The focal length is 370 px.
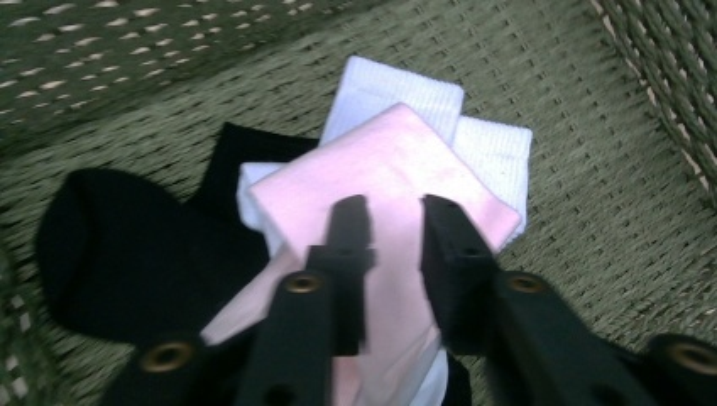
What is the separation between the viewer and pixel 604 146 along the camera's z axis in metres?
0.234

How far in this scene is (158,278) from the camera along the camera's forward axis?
0.175 m

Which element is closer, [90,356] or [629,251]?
[90,356]

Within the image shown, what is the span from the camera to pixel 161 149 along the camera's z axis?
7.71 inches

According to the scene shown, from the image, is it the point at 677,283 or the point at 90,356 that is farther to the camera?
the point at 677,283

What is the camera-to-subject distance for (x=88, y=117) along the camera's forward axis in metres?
0.194

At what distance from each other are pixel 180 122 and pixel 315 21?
100 millimetres

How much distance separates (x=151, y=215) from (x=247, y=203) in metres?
0.045

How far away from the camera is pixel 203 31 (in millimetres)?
189

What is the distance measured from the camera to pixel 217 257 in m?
0.176

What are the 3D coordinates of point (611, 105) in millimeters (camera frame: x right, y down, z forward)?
(168, -64, 240)

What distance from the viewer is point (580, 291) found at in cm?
21.5

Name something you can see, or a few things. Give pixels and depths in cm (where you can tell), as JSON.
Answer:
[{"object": "folded pink cloth", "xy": [381, 170]}, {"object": "black cloth", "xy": [127, 254], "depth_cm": 17.4}]

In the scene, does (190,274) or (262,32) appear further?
(262,32)

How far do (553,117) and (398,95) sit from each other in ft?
0.346

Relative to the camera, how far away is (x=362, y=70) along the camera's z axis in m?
0.210

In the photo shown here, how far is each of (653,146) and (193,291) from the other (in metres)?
0.293

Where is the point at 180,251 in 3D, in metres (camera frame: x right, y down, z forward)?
(-0.085, 0.023, 0.175)
